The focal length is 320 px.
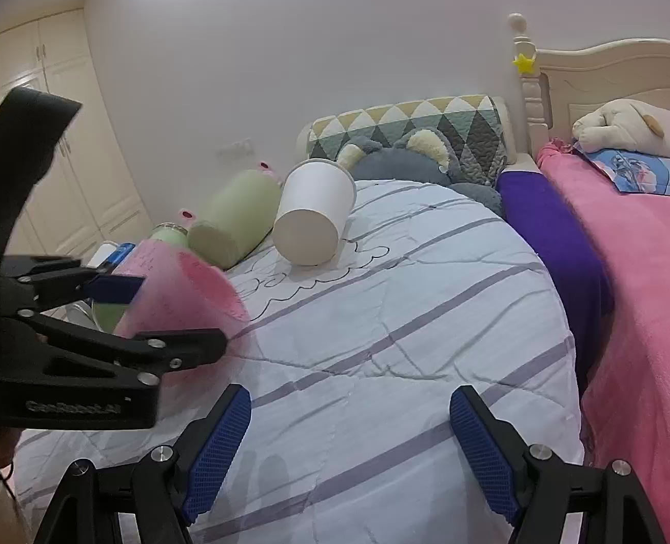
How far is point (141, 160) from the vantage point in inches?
65.59

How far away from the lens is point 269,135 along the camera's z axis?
4.302ft

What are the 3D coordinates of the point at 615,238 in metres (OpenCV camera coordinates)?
(0.489, -0.079, 0.391)

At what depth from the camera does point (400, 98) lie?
1.02 metres

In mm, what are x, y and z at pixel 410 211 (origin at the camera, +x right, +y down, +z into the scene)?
(71, -58, 291)

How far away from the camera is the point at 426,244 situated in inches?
8.95

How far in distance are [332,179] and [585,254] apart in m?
0.41

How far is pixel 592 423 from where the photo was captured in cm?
34.8

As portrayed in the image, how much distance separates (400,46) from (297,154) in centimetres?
56.3

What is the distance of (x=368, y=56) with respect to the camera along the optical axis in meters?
0.96

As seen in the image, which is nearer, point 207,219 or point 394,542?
point 394,542

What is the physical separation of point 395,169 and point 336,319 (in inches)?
28.80

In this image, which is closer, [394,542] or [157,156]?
[394,542]

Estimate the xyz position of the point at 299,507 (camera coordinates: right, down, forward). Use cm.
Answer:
(-1.4, 8.3, 8.9)

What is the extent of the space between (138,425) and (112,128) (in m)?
2.34

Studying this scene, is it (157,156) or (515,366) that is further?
(157,156)

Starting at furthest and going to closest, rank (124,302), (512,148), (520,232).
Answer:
(512,148) → (520,232) → (124,302)

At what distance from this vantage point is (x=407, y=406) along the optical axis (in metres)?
0.12

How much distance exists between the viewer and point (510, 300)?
0.15 metres

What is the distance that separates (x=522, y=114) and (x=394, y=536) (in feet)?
3.95

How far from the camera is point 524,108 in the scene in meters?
0.85

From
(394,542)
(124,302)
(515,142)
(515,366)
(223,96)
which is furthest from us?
(223,96)

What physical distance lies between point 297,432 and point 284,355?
2.10 inches
